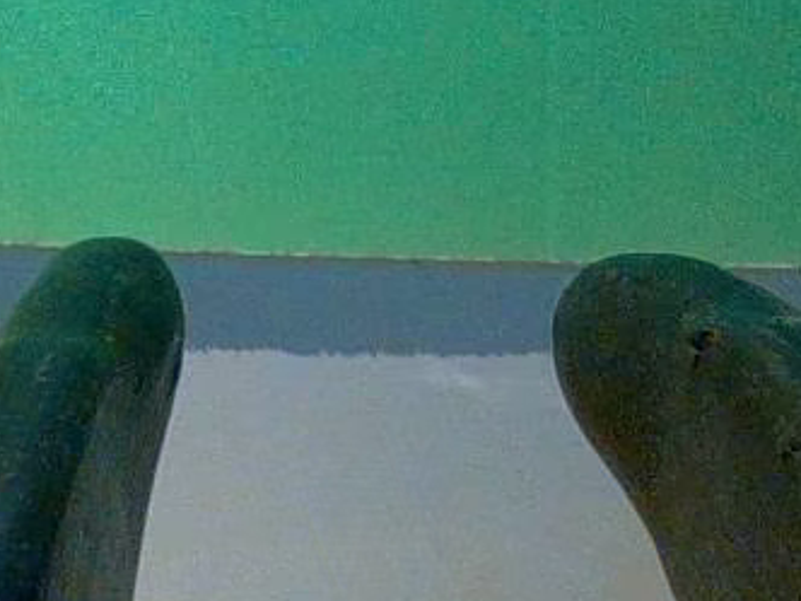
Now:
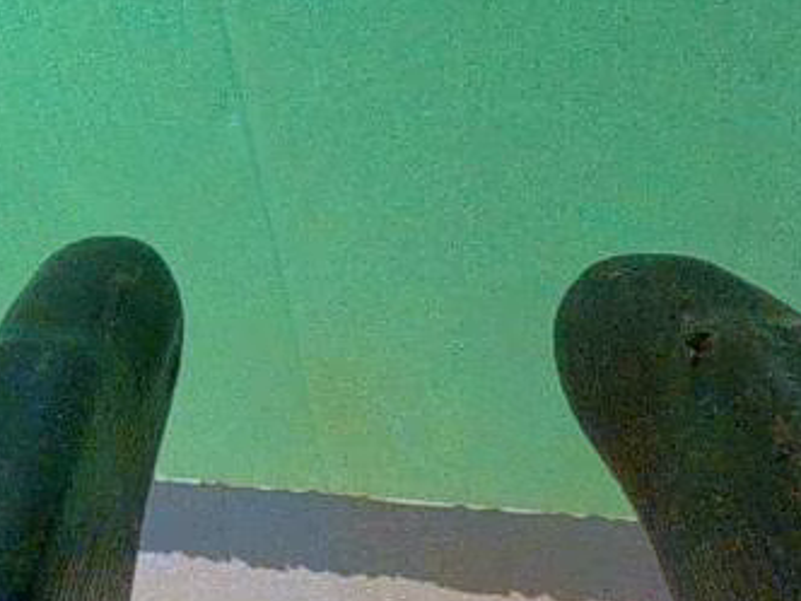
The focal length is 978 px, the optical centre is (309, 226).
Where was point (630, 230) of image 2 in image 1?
[335, 114]
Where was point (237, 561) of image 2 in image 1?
hidden
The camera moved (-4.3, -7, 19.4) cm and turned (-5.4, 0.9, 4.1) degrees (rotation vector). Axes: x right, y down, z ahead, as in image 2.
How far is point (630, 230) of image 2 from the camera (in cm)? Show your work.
Match in image 1: (335, 114)
Lens distortion: small
Corrected for the turn = (335, 114) rotated by (5.4, -0.9, -4.1) degrees = (308, 18)
Parallax in x = 308 - 630 = -322 px
Pixels from centre = 308 - 309 = -1 px
Depth = (focal length * move right - pixels from centre * move ahead) / parallax = (978 * (-4.3) - (-1) * 19.4) / (-322) = (-4205.4 - (-19.4)) / (-322) = -4186 / (-322) = 13.0 cm
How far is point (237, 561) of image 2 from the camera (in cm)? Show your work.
Match in image 1: hidden, so can't triangulate
Estimated depth ≈ 21.5 cm
